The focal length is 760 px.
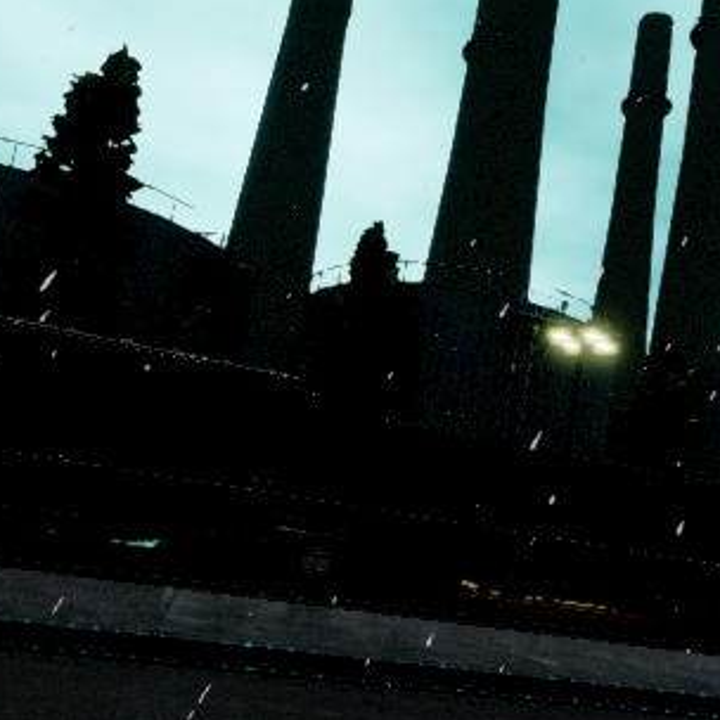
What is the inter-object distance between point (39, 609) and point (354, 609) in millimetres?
7628

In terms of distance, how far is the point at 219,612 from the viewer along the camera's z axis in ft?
42.3

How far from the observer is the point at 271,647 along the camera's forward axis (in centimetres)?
1018

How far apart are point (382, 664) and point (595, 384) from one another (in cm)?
3099

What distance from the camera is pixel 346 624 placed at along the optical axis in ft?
44.5

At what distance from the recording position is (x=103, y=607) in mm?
11787

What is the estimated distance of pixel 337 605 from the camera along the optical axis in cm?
1700

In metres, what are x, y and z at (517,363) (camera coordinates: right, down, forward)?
(7.79, 0.32, 35.97)

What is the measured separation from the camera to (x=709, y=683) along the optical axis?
12.3m

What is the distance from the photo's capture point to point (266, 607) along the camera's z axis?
14282 millimetres

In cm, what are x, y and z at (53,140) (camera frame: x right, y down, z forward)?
(-1015, -727, 2801)

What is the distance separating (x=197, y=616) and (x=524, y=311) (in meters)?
25.3

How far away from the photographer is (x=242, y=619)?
12461 mm

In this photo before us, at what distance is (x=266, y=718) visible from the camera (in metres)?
7.78

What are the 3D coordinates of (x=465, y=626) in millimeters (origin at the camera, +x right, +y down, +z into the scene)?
(2307, 5732, 15610)
